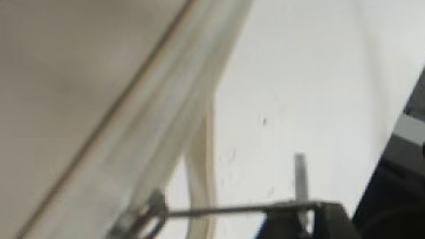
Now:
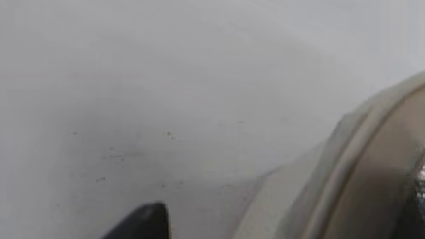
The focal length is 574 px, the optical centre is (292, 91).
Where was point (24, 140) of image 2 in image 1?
out of view
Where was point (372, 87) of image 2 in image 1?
out of view
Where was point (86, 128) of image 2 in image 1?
out of view
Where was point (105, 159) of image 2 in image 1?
out of view
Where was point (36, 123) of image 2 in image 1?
out of view
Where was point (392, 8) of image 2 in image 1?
out of view
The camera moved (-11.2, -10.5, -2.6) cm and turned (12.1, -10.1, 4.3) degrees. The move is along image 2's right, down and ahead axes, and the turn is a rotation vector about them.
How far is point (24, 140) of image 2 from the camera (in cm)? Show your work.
Match in image 1: out of view, so can't triangulate
Estimated depth ≈ 25.4 cm
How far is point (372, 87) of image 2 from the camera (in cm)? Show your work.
Match in image 1: out of view, so can't triangulate
Estimated depth ≈ 29.1 cm
